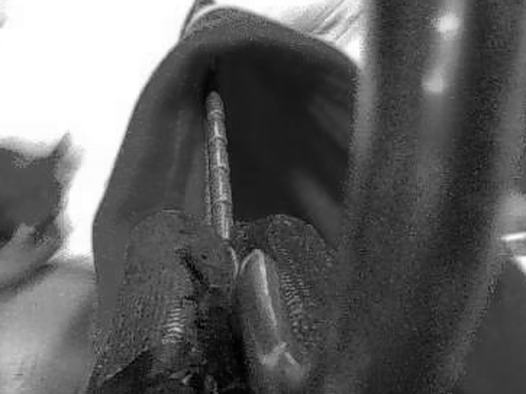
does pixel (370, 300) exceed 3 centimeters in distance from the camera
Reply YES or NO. YES
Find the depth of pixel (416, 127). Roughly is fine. I'd estimate 5 centimeters.
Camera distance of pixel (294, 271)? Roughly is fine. It's 7 centimeters away.
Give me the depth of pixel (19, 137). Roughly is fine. It's roughly 44 centimeters from the lens.
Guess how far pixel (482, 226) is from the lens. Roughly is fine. It's 5 centimeters away.
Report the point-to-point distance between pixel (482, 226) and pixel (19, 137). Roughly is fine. Just about 45 centimeters.
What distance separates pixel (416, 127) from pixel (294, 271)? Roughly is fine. roughly 3 centimeters
